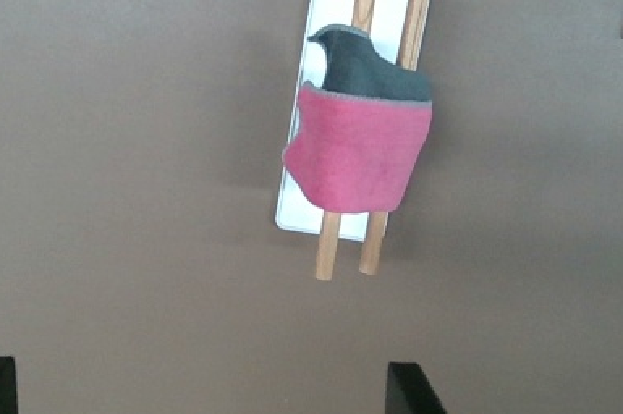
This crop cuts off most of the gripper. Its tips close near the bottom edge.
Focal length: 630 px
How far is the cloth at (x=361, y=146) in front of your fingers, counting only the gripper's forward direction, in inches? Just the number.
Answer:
12.0
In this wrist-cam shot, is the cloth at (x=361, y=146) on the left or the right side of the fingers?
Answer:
right
